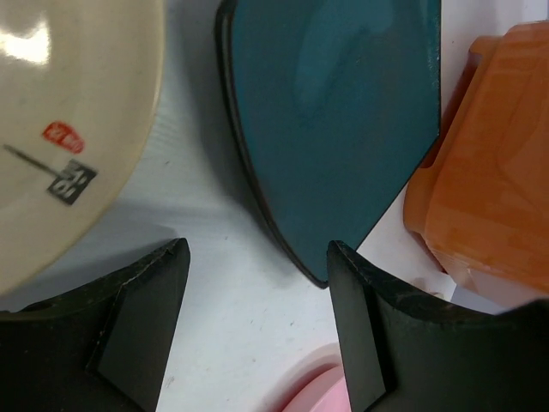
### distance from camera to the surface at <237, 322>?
Roughly 19.8 cm from the viewpoint.

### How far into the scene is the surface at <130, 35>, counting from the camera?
Depth: 10.0 cm.

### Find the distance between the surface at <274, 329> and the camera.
22.9 cm, roughly.

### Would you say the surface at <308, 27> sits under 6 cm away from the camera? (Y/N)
N.

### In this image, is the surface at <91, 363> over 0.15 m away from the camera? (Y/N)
N.

